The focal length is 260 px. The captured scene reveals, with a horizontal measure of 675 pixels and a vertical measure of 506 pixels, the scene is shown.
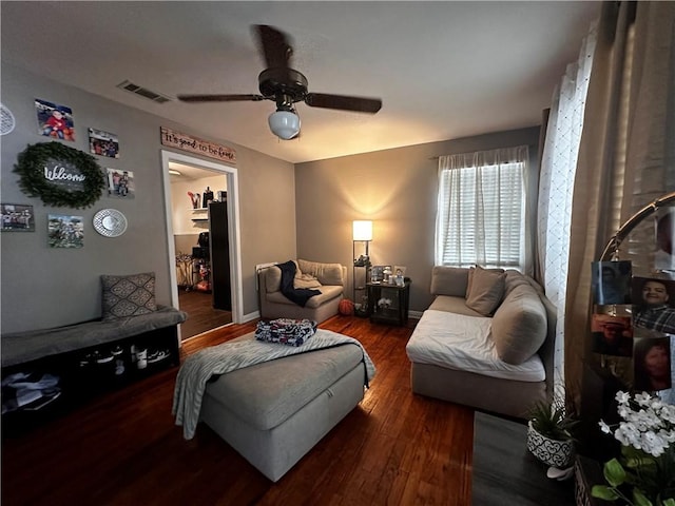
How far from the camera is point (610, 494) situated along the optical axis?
1.97 ft

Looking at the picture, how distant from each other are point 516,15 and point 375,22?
783 mm

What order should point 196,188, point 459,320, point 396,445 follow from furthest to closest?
point 196,188
point 459,320
point 396,445

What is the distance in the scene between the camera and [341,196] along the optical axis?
4344 millimetres

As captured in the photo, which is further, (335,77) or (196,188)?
(196,188)

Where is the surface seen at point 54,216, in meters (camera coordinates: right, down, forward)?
(-2.27, -0.29, 2.10)

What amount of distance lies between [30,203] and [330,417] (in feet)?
8.92

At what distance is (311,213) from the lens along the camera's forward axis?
462 centimetres

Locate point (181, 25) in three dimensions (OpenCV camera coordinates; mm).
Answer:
(-916, -1338, 1547)

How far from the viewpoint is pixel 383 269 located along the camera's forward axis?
3.92m

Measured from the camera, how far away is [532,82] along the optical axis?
2152mm

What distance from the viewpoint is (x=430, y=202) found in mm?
3717

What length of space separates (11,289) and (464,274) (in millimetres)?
4269

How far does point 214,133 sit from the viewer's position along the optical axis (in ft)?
10.5

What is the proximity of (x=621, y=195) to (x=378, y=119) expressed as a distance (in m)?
2.26

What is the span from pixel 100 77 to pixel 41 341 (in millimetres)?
2018

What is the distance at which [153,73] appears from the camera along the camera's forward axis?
6.60ft

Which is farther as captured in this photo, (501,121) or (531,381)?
(501,121)

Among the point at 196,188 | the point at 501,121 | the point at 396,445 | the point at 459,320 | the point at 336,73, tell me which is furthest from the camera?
the point at 196,188

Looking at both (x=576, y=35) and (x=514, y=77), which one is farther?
(x=514, y=77)

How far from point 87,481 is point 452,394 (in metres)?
2.27

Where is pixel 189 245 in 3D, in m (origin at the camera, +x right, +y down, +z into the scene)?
(-3.43, -0.18, 6.08)

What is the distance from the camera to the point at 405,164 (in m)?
3.83
